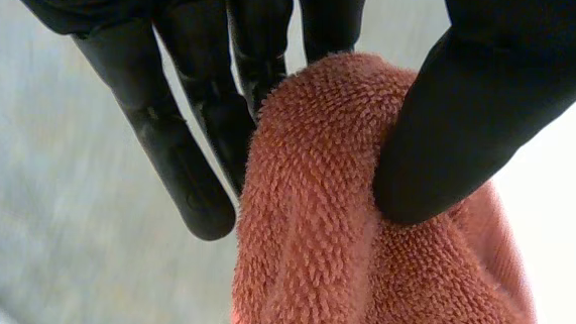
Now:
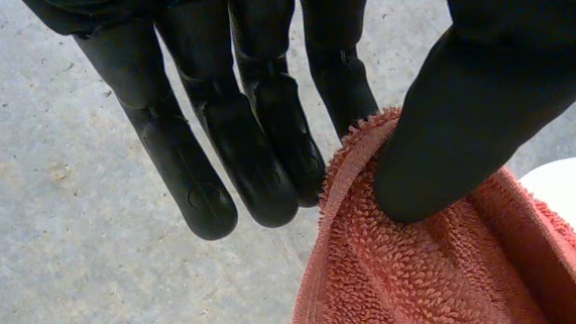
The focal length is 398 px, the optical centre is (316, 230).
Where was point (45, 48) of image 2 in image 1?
out of view
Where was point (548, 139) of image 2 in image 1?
out of view
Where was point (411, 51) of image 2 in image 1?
out of view
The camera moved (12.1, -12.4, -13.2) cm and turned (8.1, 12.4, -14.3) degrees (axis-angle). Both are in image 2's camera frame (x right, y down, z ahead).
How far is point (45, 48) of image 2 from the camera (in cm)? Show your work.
Match in image 1: out of view, so can't triangulate
Depth ≈ 56.2 cm
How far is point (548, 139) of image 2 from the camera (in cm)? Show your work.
Match in image 1: out of view, so can't triangulate
Depth ≈ 95.7 cm
